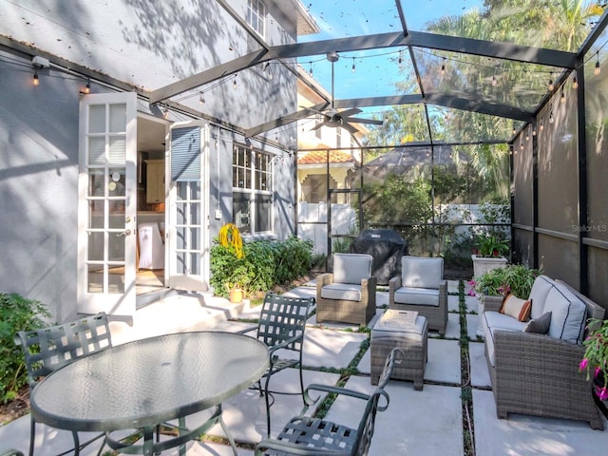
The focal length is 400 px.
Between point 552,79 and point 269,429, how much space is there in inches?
193

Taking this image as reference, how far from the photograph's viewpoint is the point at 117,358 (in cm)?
226

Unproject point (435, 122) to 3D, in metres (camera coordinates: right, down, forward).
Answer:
(3.60, -2.90, 10.94)

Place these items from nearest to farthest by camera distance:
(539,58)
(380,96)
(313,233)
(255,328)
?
(255,328)
(539,58)
(380,96)
(313,233)

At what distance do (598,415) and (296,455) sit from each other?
2337 mm

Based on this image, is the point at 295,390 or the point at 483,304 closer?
the point at 295,390

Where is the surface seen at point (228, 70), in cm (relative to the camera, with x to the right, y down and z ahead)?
(-99, -207, 526)

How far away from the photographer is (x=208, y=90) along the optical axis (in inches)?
269

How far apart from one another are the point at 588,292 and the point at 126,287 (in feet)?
15.6

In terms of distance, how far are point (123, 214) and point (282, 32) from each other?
23.0ft

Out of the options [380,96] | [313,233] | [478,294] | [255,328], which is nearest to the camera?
[255,328]

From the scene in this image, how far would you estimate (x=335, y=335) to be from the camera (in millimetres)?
4902

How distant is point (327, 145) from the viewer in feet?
54.8

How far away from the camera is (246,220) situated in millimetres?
8125

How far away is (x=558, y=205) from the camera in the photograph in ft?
16.1

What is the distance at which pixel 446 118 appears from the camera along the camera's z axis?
8.12 metres

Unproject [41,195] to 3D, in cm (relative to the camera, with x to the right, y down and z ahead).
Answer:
(-272, -34, 415)

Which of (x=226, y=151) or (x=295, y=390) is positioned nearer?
(x=295, y=390)

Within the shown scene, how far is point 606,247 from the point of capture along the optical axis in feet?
10.4

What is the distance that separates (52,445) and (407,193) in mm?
8329

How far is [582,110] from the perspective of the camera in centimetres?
376

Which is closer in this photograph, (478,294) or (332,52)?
(332,52)

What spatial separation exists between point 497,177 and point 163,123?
23.3 feet
